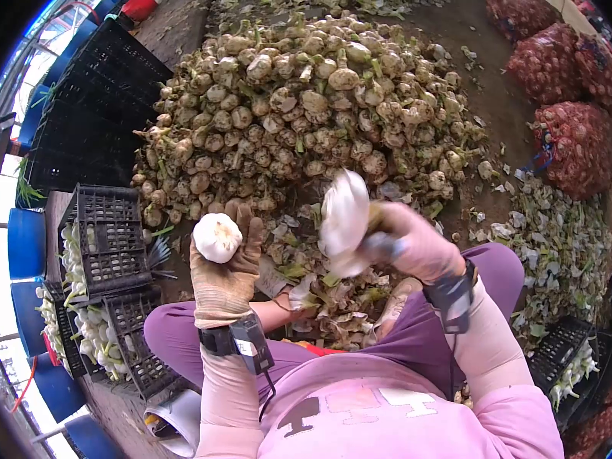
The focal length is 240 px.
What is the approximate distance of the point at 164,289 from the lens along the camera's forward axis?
60.8 cm

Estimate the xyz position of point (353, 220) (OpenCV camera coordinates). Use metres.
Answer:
(0.038, -0.007, 0.186)

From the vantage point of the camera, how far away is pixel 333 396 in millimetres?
233

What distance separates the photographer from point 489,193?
556mm

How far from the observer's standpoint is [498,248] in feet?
0.842

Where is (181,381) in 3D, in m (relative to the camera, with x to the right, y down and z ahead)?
(-0.439, 0.511, 0.597)

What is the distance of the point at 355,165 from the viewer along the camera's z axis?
557mm

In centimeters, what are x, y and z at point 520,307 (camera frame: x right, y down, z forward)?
(73.7, 26.3, 52.3)

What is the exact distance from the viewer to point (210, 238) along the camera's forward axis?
0.820 ft

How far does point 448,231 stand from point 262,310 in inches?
21.12

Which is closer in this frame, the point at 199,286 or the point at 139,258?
the point at 199,286

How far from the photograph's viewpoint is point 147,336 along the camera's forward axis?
1.072 ft

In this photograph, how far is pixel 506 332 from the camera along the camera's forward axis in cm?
19.3

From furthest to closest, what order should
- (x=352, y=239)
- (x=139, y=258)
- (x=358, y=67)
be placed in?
1. (x=139, y=258)
2. (x=358, y=67)
3. (x=352, y=239)

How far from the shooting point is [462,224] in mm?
566

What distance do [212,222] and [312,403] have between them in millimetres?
247

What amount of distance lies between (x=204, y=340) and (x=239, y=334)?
0.058 metres

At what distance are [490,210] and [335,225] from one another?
0.657 metres

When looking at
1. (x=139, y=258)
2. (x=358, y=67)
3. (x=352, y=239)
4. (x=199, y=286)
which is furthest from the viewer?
(x=139, y=258)

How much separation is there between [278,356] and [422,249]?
337 millimetres

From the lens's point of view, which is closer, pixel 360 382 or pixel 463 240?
pixel 360 382

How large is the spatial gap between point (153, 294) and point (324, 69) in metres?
0.713

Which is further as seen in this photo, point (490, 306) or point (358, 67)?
point (358, 67)
